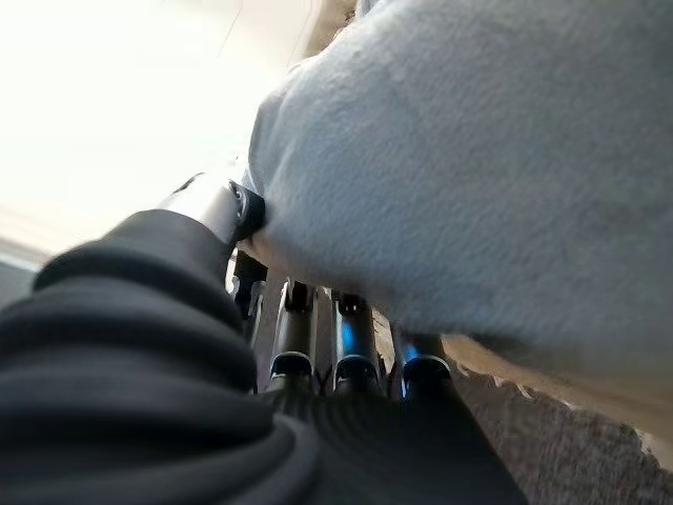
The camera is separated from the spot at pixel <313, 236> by 7.9 cm.
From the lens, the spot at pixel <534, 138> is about 6.0 cm away.
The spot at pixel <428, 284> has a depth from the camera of 6.8 cm.
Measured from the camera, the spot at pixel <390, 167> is 7.1 cm away.
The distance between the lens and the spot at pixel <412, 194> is 6.9 cm.
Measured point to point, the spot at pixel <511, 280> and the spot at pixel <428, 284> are 1.6 cm apart.
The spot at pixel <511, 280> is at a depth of 6.2 cm.
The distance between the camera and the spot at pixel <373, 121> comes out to 7.4 cm.
